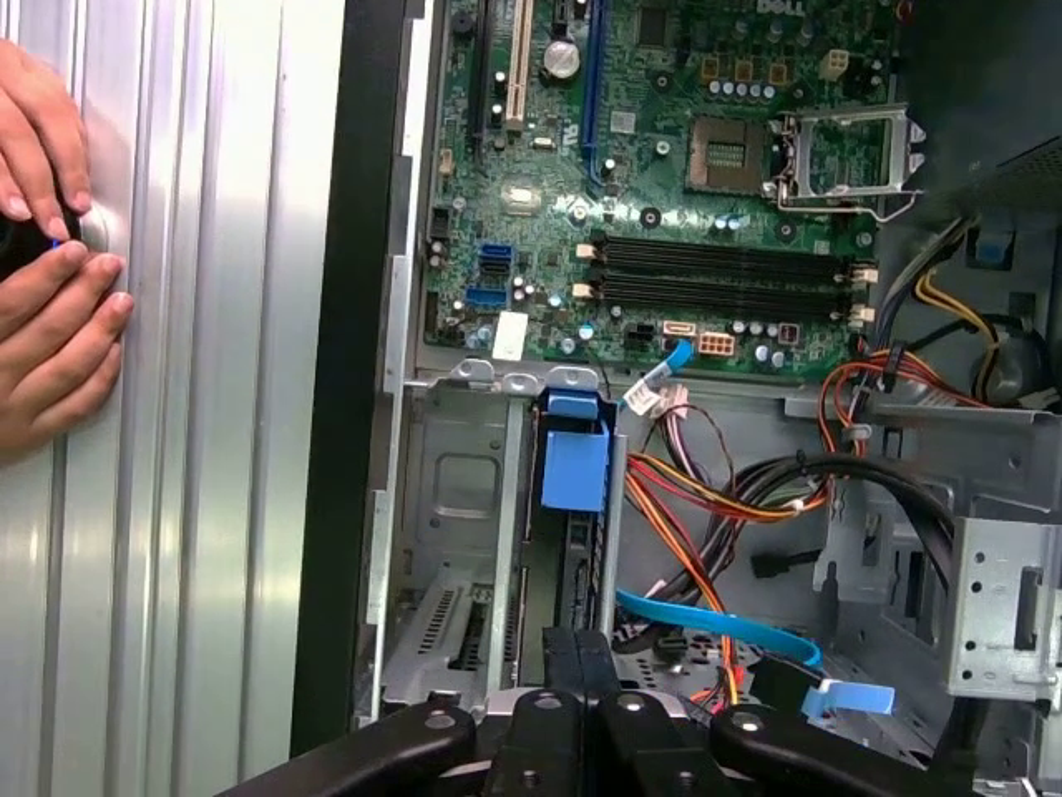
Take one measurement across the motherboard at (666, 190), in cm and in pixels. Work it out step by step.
Actual span ≈ 24.4 cm
Edges: (432, 190), (900, 190)
Span in the image = 900 − 432 = 468 px
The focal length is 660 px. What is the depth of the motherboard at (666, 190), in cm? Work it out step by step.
Distance from the camera = focal length × actual span / span in the image = 660 × 24.4 / 468 = 34.4 cm
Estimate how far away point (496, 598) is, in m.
0.227
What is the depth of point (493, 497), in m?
0.377
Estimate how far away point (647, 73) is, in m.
0.355
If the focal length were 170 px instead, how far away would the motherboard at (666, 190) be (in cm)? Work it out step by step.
Distance from the camera = focal length × actual span / span in the image = 170 × 24.4 / 468 = 8.9 cm
